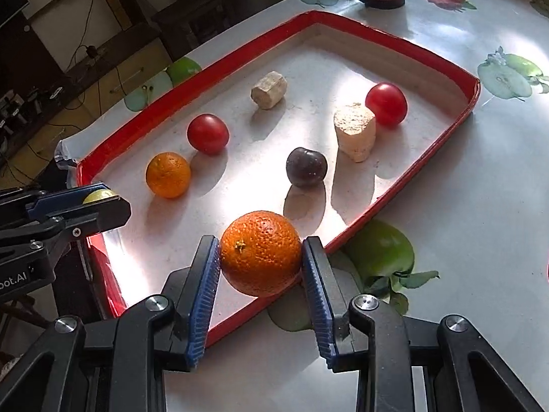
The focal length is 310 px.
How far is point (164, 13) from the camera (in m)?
1.416
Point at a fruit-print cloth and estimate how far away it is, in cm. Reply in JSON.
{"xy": [501, 170], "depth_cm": 17.3}
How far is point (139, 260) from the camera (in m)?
0.210
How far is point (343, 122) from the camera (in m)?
0.199
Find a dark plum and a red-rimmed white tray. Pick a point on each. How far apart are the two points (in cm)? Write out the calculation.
Dark plum: at (305, 166), depth ~ 19.5 cm
Red-rimmed white tray: at (400, 45), depth ~ 24.4 cm
Gap across the image ~ 14.7 cm
Depth gap = 24.4 - 19.5 = 4.9 cm
Distance = sqrt(gap across the image**2 + depth gap**2) = sqrt(14.7**2 + 4.9**2) = 15.5 cm
